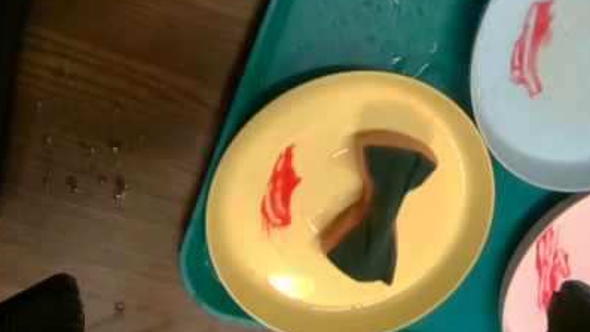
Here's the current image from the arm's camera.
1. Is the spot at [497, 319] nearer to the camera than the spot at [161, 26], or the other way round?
spot at [161, 26]
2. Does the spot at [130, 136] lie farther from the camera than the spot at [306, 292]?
nope
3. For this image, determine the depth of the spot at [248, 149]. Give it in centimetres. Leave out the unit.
29.3
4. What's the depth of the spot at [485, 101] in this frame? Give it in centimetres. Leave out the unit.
30.0
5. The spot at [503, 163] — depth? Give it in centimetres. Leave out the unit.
30.8
